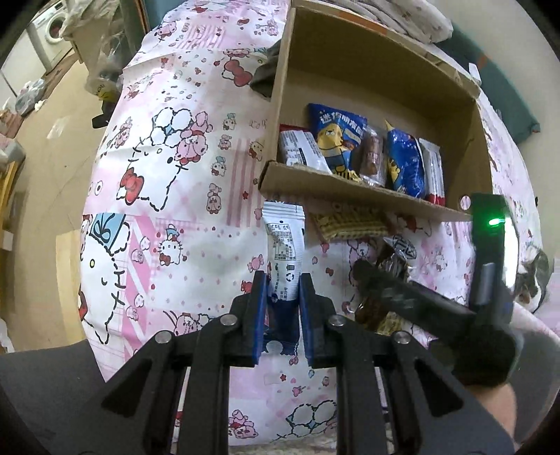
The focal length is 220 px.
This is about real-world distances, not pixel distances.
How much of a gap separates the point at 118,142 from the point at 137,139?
3.5 cm

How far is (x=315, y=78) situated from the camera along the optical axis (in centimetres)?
23.8

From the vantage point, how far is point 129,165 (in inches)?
7.64

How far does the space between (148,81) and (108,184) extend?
0.18 meters

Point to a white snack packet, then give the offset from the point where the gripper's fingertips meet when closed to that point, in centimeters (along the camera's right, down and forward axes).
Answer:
(284,252), offset (0.2, -2.0, -1.8)

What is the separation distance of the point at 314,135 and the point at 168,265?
199 mm

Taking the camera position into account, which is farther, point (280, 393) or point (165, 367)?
point (280, 393)

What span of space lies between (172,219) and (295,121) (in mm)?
171

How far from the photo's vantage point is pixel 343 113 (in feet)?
0.74

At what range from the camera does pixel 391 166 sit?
22.2 cm

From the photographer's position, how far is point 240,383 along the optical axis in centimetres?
15.5

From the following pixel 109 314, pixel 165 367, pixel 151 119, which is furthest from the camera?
pixel 151 119

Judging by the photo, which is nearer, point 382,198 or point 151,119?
point 382,198

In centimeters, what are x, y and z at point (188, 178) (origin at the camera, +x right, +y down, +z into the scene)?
(-9.3, -4.6, 19.9)

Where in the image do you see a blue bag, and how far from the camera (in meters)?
(338,137), 0.205 meters

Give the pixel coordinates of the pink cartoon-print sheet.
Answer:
(168, 175)

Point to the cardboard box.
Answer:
(350, 189)

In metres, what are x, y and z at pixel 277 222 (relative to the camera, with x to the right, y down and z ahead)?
(-0.002, -0.001, 0.116)

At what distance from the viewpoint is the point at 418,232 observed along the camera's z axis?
248 mm

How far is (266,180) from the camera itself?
0.17 meters

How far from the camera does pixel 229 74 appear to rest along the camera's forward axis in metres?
0.25
